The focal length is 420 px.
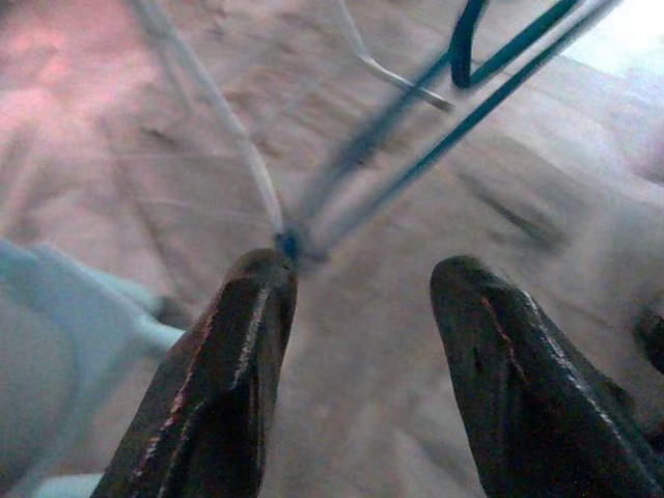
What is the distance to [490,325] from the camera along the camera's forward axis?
0.07m

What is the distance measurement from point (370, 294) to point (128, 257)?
0.57 metres

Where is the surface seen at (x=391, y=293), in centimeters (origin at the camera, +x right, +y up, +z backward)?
(10.9, -8.6, -81.5)

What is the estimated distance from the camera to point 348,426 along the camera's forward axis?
71.4 centimetres

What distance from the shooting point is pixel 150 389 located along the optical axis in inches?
2.35

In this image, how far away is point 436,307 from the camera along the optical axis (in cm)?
10.1

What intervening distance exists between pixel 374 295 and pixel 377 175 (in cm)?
27.5

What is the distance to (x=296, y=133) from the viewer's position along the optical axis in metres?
1.03

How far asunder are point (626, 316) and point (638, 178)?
28.0 centimetres

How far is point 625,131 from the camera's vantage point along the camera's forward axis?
869 mm

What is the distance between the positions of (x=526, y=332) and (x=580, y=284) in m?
0.85

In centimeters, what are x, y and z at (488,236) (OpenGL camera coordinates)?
(30.2, 2.5, -82.9)

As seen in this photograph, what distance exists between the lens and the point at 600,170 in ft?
2.78

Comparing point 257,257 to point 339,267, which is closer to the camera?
point 257,257

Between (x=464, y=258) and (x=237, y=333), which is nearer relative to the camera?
(x=237, y=333)

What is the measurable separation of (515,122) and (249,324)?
0.99m

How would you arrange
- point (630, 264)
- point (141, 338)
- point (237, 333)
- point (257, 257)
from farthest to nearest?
point (630, 264) → point (141, 338) → point (257, 257) → point (237, 333)

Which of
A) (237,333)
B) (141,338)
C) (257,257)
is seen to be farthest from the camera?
(141,338)

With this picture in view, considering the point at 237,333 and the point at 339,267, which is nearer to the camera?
the point at 237,333

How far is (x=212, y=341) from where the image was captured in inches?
2.50

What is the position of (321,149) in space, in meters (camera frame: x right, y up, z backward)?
(-0.034, 0.234, -0.991)

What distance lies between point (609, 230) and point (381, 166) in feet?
1.55

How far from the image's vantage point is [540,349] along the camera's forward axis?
6.2cm
